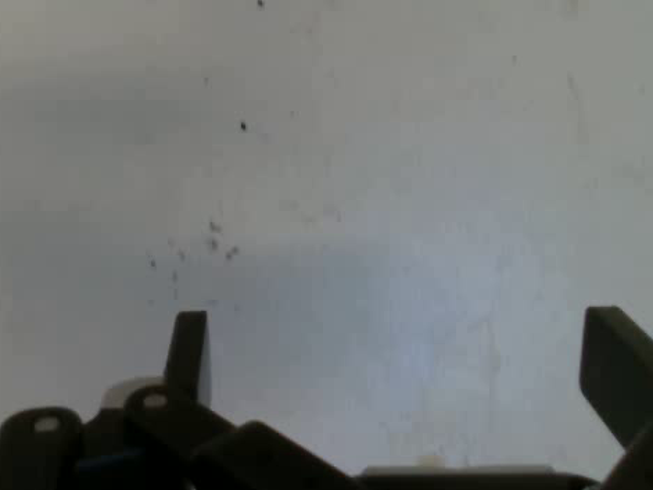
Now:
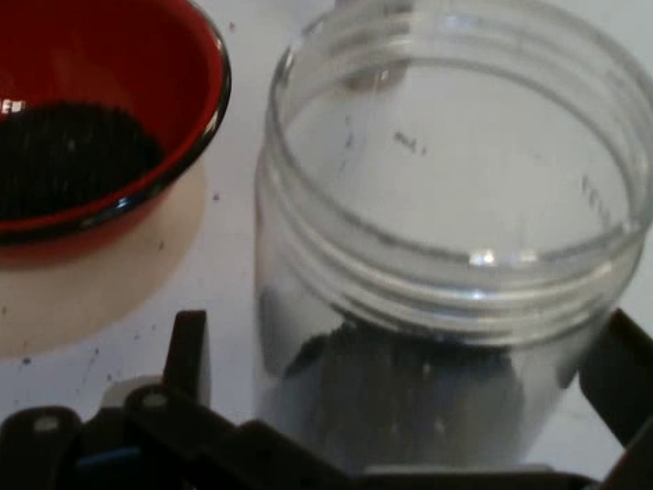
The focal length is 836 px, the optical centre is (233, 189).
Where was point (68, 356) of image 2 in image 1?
out of view
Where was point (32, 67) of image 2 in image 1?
out of view
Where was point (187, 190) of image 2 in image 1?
out of view
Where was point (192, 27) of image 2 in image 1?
out of view
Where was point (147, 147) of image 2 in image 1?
out of view
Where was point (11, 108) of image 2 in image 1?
out of view
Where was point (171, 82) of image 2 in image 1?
out of view
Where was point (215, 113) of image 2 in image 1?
out of view
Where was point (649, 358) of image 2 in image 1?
on the gripper
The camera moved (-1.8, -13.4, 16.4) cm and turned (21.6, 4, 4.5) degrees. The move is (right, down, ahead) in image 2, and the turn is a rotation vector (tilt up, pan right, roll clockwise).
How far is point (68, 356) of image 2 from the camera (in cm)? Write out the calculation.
Same point in image 1: out of view, so can't triangulate
Estimated depth ≈ 30.6 cm
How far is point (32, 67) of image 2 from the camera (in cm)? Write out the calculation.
Same point in image 1: out of view, so can't triangulate
Estimated depth ≈ 38.6 cm
